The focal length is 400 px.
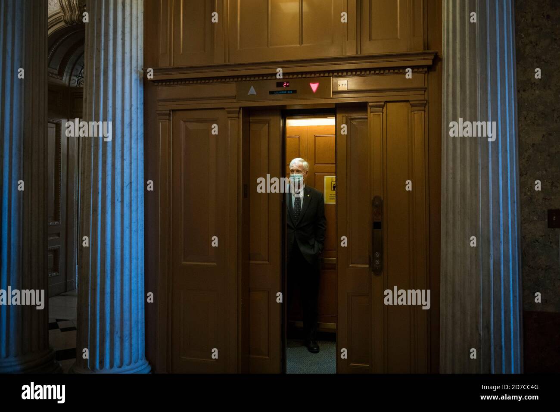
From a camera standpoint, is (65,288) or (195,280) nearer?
(195,280)

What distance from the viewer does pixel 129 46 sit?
320cm

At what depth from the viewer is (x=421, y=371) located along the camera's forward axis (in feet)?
9.61

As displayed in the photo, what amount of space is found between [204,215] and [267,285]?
78cm

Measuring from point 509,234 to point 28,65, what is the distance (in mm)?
3705

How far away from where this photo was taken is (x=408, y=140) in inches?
117

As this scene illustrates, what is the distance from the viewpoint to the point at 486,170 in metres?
2.47

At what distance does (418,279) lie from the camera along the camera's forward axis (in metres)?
2.97

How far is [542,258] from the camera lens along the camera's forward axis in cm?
251

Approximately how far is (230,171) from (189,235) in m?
0.63

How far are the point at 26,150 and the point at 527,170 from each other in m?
3.62

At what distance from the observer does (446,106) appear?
8.98 ft

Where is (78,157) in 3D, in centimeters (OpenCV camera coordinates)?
(-345, -82, 688)

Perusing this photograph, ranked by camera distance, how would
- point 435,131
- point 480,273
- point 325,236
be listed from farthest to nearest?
1. point 325,236
2. point 435,131
3. point 480,273

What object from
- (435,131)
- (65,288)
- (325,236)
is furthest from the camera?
(65,288)

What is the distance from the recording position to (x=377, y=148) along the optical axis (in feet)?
9.93

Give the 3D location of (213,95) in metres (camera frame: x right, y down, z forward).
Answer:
(-0.54, -0.90, 3.28)

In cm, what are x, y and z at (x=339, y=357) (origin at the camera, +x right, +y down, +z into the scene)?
(47, 119, 318)

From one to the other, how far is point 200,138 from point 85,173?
3.05ft

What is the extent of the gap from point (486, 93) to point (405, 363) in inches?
76.5

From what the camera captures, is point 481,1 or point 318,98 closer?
point 481,1

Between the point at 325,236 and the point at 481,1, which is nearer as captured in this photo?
the point at 481,1

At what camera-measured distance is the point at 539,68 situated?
99.2 inches
